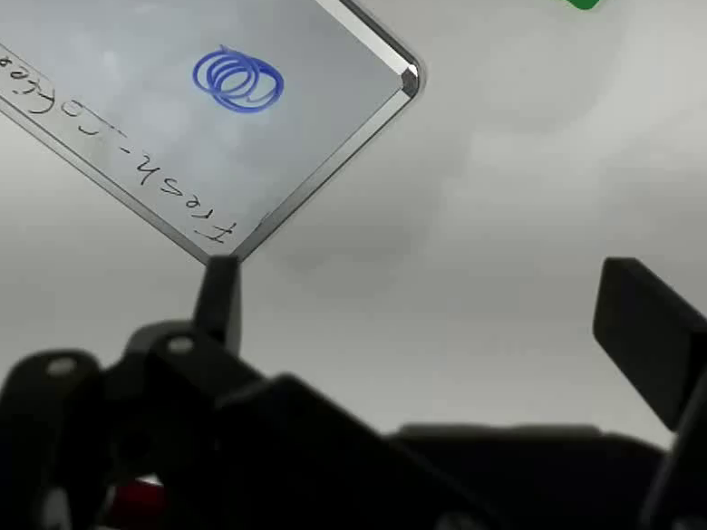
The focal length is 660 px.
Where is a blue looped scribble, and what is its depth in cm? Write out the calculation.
Position in the image: (237, 78)
Endpoints: (198, 61), (276, 100)
Size in pixels = sqrt((276 - 198)^2 + (100 - 61)^2) = 87 px
Physical size: about 7.0 cm
Depth = focal length * physical size / size in pixels = 660 * 7.0 / 87 = 53.1 cm
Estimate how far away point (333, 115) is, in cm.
53.7
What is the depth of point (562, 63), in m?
0.479
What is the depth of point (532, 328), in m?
0.608
